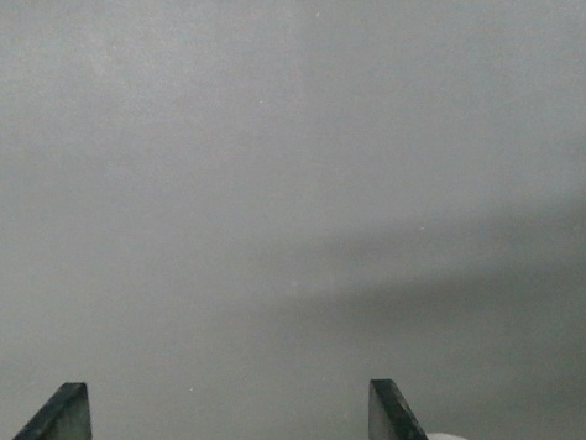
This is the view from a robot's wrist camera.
Query: Tell me the distance between the camera and pixel (377, 61). No need to be exact. Answer in a sentence.
Result: The range from the camera to pixel (377, 61) is 0.52 m.
Query: How far is pixel (326, 335) to pixel (527, 429)? No need to be exact. Answer in a sentence.
Result: Pixel (527, 429) lies at a distance from pixel (326, 335) of about 0.29 m.
Query: Is the gap between the camera and pixel (527, 429) smaller than 1 m?
Result: yes
Query: From the camera, how far is pixel (144, 252)? No need to be exact. Answer in a sentence.
Result: From where the picture was taken, pixel (144, 252) is about 0.54 m away.
Query: What's the range from the camera to pixel (126, 85)? No need to be exact. Answer in a sentence.
Result: By my estimate, pixel (126, 85) is 0.51 m from the camera.
Query: I want to know how far pixel (326, 335) is from the camera. No need to be exact. Answer in a sentence.
Result: The estimated depth of pixel (326, 335) from the camera is 0.57 m.
